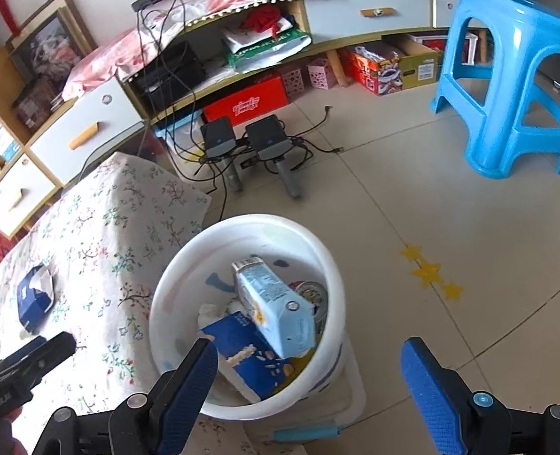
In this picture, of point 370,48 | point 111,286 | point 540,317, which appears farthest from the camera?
point 370,48

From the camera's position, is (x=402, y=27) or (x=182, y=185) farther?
(x=402, y=27)

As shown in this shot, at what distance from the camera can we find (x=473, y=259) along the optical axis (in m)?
0.493

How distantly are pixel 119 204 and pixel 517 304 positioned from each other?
71.6 centimetres

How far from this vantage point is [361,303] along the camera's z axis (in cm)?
51.3

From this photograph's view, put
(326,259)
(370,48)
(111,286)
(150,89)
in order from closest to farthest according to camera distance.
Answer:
(326,259)
(111,286)
(150,89)
(370,48)

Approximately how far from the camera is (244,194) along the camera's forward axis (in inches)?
30.04

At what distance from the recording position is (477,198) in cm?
57.2

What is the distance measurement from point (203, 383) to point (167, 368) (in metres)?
0.172

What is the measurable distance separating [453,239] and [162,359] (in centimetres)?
57.0

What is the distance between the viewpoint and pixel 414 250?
1.786 feet

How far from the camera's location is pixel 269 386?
0.248 m

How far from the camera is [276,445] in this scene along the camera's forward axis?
1.035 ft

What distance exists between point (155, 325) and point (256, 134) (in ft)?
1.787

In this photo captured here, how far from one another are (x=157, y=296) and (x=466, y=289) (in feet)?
1.723

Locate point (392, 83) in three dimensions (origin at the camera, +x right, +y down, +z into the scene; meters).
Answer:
(0.366, -0.509, 0.855)

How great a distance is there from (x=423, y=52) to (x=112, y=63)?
99.0 cm

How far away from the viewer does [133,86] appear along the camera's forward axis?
695 mm

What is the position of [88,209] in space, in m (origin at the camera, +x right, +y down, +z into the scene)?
(-0.304, -0.039, 0.386)

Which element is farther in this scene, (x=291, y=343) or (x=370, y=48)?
(x=370, y=48)

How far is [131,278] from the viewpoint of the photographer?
28.6 centimetres

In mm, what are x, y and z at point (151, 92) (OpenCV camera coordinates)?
(-380, -405, 728)

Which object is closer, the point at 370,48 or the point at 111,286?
the point at 111,286
